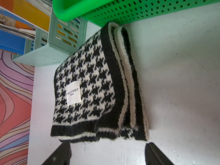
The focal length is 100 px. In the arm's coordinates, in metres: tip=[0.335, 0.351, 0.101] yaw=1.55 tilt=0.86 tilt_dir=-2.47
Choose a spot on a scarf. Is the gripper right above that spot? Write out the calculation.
Scarf: pixel (95, 88)
Where the gripper would land: (137, 134)
Error right in the picture: about -0.067 m
Error up in the picture: about 0.068 m
Picture right, in the arm's axes = (cos(yaw), sin(yaw)) = (cos(1.55), sin(1.55)) = (0.021, 1.000)
Picture up, in the arm's axes = (-sin(yaw), cos(yaw)) = (-1.000, 0.021)
Move = error right * picture right + error up * picture up = -0.067 * (0.021, 1.000) + 0.068 * (-1.000, 0.021) = (-0.069, -0.066) m
Target = tip + move = (0.335, 0.351) + (-0.069, -0.066) = (0.266, 0.285) m
Distance to move = sqrt((-0.069)^2 + (-0.066)^2) = 0.095 m
Lined up (within 0.02 m)? 0.095 >= 0.02, so no
